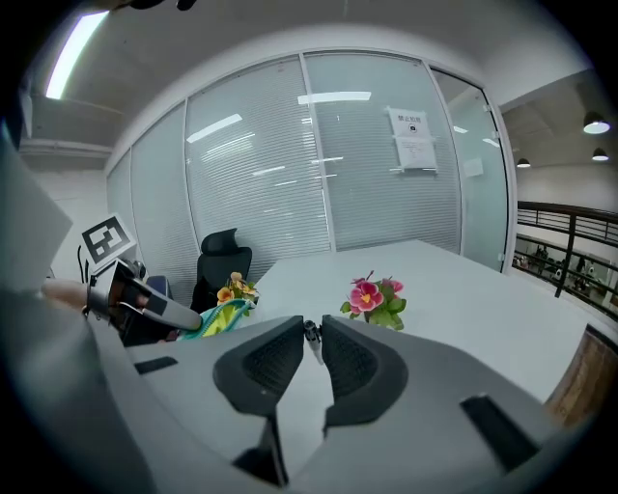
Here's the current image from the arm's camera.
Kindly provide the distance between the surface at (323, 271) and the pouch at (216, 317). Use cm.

That's roughly 54.3 cm.

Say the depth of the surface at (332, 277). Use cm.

Close to 60.7 cm.

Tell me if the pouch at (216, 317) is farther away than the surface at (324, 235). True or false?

False

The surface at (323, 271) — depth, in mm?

Depth: 682 mm.

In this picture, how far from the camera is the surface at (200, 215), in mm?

It's 987 mm away.

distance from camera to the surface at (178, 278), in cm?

I'd estimate 113.8 cm.

